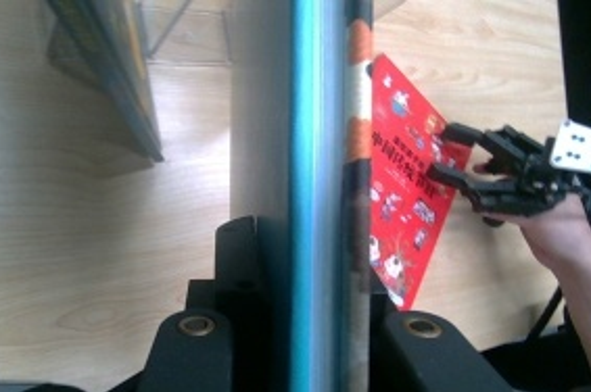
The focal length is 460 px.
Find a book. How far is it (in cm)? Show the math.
Pixel: (410, 203)
Endpoints: (417, 295), (421, 93)
Apparent span = √((421 − 417)² + (295 − 93)²) = 202 px
Physical span ≈ 23.4 cm
Distance from the camera = focal length × physical span ÷ apparent span = 460 × 23.4 ÷ 202 = 53.3 cm
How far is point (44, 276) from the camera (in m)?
0.339
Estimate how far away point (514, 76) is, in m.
0.629
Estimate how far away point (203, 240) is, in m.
0.400
